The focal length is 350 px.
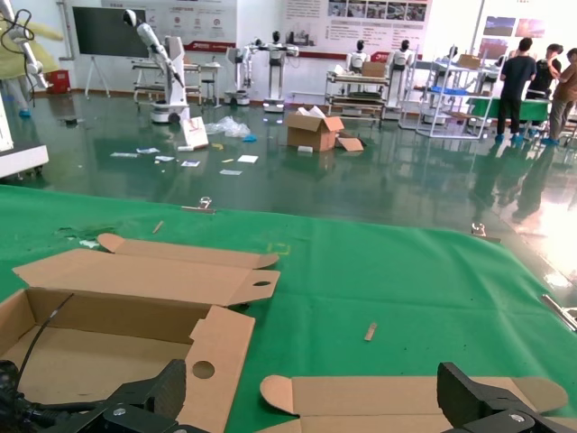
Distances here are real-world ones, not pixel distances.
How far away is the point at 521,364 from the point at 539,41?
610.7 centimetres

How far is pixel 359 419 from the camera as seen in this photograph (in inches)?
12.91

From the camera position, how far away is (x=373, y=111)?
548.6cm

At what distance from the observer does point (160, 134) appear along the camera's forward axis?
4.35 metres

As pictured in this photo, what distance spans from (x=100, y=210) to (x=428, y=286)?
642 millimetres

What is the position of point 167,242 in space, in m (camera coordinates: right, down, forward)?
(-0.220, 0.042, 0.631)

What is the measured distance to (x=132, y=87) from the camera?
583.4 centimetres

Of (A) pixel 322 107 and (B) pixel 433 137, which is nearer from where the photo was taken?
(B) pixel 433 137

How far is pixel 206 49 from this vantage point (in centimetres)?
559.1

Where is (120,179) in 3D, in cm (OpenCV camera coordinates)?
(-147.4, -34.4, 304.7)

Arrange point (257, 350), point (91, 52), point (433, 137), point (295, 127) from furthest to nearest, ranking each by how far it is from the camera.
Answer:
point (91, 52) → point (433, 137) → point (295, 127) → point (257, 350)

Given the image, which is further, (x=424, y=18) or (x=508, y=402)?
(x=424, y=18)

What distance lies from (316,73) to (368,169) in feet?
8.85

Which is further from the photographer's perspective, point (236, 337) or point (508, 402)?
point (236, 337)

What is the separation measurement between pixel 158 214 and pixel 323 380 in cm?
50.8

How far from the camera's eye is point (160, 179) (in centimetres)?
309.8

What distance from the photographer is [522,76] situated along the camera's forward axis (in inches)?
173.32

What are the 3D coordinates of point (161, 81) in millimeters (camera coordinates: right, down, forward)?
(-2038, -2174, 5565)

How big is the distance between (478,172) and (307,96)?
3.08 meters

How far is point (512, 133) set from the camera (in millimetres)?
4852

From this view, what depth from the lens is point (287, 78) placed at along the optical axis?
5.72 metres

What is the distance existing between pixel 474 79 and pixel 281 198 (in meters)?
3.50

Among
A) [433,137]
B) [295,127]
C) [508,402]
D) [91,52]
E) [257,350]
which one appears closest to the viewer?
[508,402]
